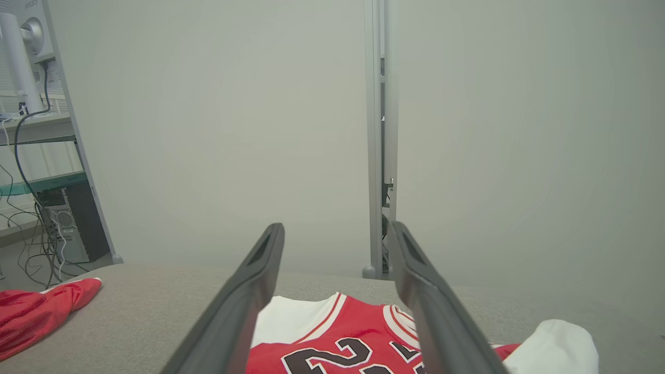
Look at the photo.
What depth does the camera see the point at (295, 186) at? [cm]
72.2

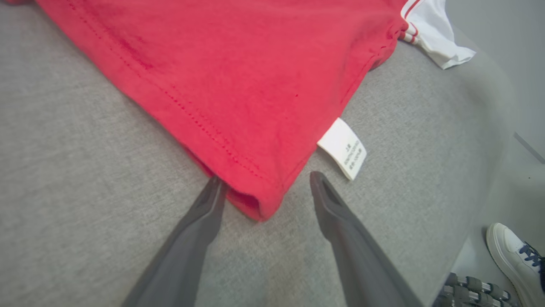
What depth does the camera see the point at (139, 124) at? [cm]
9.7

